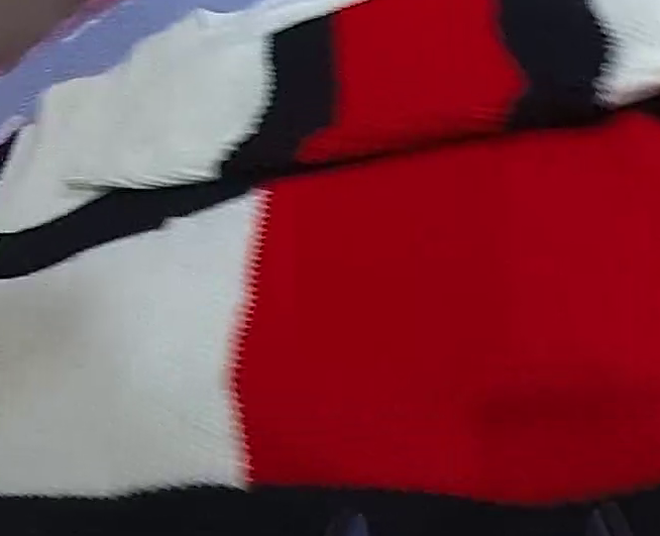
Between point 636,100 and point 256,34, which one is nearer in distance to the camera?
point 636,100

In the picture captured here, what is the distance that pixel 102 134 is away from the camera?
38.9cm

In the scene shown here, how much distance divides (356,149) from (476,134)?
0.181 ft

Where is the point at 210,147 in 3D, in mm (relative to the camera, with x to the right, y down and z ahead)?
(-65, -65, 328)

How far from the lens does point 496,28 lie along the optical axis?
0.951 feet

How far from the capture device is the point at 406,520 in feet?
0.608

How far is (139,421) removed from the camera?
25.5 cm

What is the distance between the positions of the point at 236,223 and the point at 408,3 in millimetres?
157

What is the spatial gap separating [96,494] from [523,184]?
0.721 ft

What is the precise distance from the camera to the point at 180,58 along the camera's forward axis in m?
0.408

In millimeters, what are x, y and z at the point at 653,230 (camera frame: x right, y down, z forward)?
(118, -17, 210)

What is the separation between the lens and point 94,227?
34.9cm

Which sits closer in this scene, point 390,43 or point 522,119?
point 522,119

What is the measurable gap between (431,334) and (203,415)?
97 mm

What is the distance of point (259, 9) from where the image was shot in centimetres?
42.4

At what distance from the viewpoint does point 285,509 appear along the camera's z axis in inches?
8.03

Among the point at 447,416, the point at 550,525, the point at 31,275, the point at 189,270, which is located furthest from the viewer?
the point at 31,275

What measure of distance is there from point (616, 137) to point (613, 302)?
0.079 m

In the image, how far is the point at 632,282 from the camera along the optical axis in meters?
0.201

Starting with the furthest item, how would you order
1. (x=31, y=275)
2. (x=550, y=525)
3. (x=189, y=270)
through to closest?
(x=31, y=275)
(x=189, y=270)
(x=550, y=525)

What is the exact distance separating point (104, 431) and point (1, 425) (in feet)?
0.282

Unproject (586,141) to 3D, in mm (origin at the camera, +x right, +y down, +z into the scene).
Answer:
(103, -55, 241)
